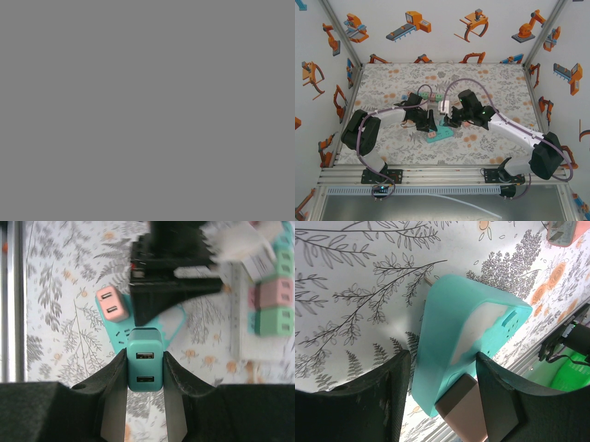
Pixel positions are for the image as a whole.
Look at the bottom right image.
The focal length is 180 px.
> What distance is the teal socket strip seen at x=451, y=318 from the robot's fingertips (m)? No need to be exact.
approximately 0.06m
